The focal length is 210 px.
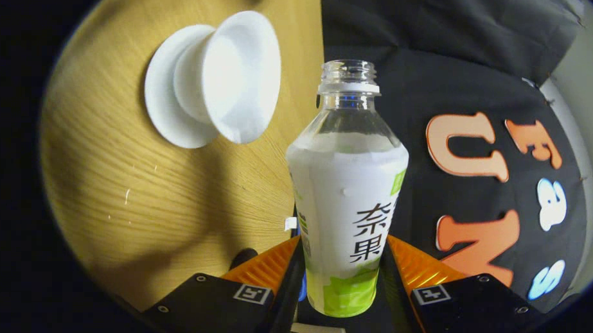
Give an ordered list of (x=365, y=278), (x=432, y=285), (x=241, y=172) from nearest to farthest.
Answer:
(x=432, y=285)
(x=365, y=278)
(x=241, y=172)

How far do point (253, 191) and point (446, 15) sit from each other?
3.158 ft

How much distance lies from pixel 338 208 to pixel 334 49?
0.78m

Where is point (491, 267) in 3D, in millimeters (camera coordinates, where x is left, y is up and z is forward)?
(-515, -361, 315)

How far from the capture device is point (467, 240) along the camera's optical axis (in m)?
0.39

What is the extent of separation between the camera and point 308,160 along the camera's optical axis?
80 mm

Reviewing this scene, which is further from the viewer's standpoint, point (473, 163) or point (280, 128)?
point (473, 163)

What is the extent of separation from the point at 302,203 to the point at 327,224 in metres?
0.02

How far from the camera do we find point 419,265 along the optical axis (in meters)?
0.09

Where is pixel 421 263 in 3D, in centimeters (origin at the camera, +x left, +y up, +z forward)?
(-6.4, -6.4, 8.8)

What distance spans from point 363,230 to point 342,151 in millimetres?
41

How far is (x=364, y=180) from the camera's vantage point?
0.243 ft

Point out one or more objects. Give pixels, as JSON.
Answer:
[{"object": "white ceramic teacup", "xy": [225, 80]}]

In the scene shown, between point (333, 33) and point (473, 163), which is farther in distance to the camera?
point (333, 33)

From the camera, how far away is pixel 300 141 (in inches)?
3.51

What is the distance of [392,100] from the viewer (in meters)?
0.64

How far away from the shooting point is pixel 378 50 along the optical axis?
661 mm

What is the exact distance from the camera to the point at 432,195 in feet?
1.57
